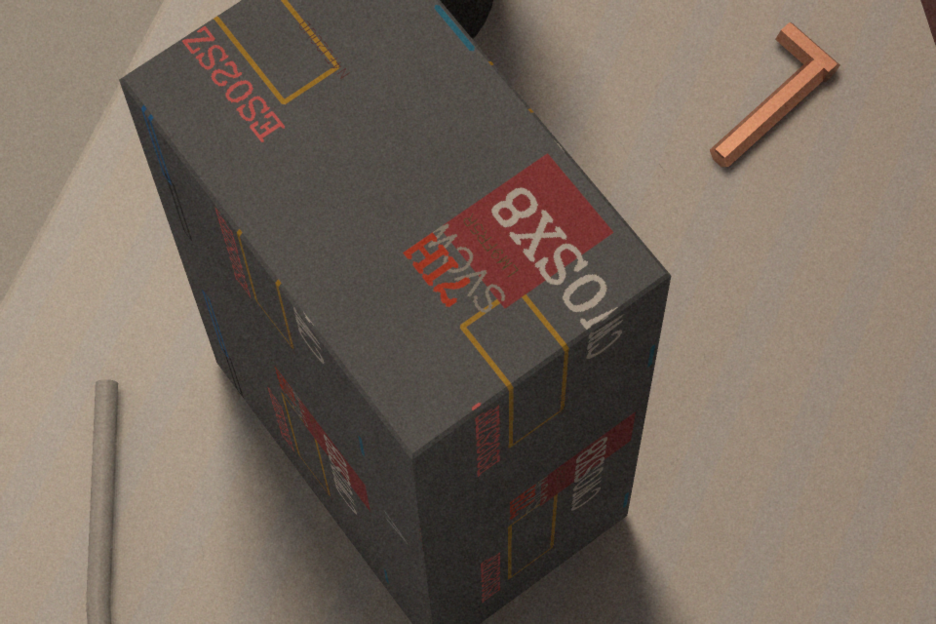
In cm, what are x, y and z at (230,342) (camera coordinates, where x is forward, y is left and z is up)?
(57.4, 6.0, -0.8)

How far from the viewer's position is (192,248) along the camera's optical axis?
52.8cm

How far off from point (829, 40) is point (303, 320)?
266 mm

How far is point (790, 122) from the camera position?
2.143 feet

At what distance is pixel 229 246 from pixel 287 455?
151 millimetres

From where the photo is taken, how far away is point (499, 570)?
1.854 ft

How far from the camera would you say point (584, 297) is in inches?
17.67

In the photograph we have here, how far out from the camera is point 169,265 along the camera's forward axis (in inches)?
25.20

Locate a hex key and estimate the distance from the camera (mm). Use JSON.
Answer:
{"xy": [781, 97], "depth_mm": 649}

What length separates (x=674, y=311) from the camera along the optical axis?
0.63 metres

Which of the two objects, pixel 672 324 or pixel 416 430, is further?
pixel 672 324

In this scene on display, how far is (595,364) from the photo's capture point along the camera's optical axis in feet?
1.53

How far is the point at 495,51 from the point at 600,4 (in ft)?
0.11

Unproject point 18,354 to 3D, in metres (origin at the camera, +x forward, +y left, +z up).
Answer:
(0.631, 0.124, -0.012)

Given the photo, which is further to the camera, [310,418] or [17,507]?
[17,507]

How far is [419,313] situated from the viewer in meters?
0.45
